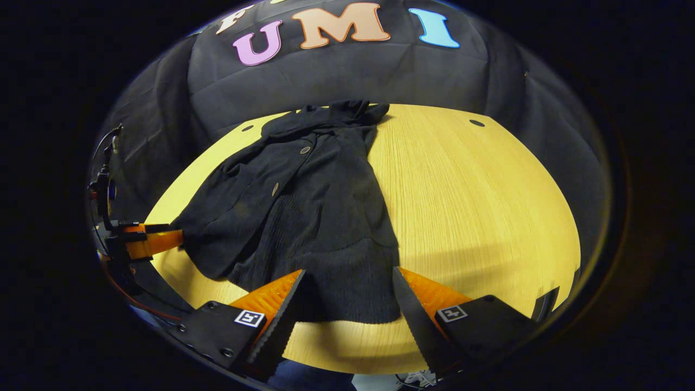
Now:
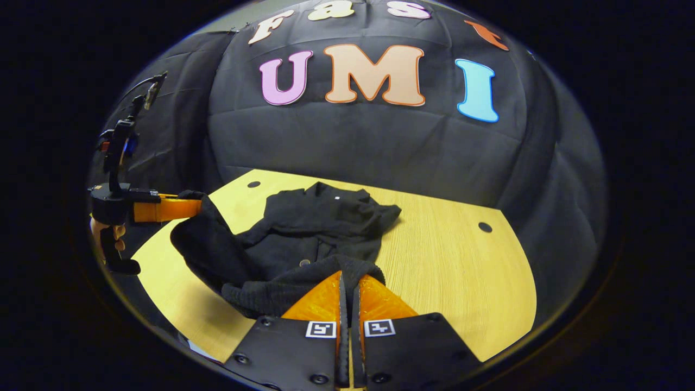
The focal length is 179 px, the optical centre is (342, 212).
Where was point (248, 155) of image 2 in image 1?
[236, 113]
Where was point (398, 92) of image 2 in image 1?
[364, 33]
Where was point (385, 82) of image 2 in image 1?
[351, 27]
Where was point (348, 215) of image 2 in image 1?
[340, 113]
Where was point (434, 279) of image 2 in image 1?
[437, 147]
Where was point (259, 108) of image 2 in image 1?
[240, 72]
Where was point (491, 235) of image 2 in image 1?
[485, 128]
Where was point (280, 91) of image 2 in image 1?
[258, 53]
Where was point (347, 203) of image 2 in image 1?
[336, 103]
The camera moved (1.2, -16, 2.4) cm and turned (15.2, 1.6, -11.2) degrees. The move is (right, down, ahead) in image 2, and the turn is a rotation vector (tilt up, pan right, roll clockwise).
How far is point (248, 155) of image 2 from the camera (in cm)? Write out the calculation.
Match in image 1: (236, 113)
Lens distortion: too large to triangulate
Depth by eye ≈ 77.6 cm
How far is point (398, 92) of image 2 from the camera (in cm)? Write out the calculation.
Match in image 1: (364, 33)
Lens distortion: too large to triangulate
Depth by eye ≈ 46.0 cm
